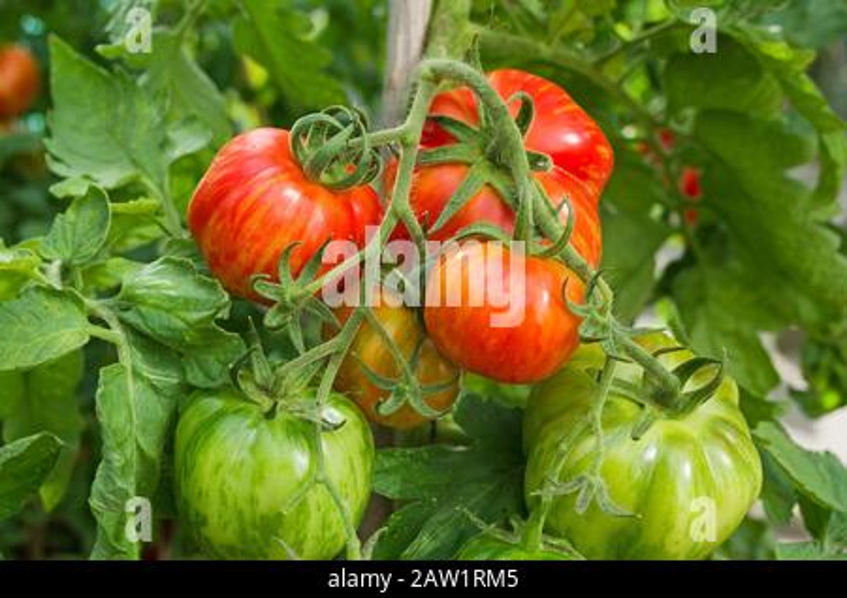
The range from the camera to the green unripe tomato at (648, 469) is 668 mm.
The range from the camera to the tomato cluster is 665 mm.
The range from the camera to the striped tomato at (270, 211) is 675 mm.
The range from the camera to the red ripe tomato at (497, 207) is 676 mm.
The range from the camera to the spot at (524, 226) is 649 mm.
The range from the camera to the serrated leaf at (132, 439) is 660 mm.
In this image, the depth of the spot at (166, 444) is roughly 692 mm.
